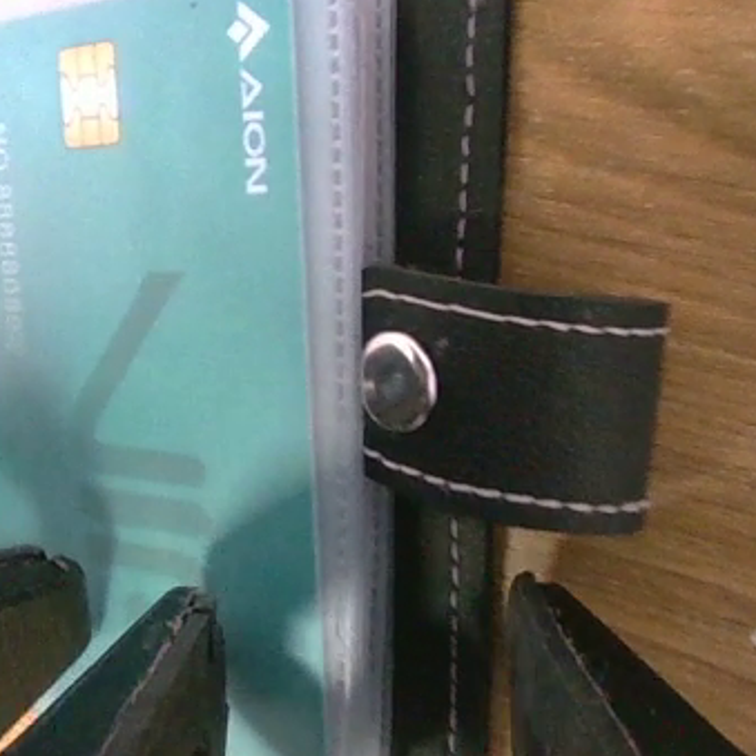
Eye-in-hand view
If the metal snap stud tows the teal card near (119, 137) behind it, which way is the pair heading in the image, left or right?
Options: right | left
right
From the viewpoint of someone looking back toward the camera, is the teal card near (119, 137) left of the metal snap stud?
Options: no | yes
no
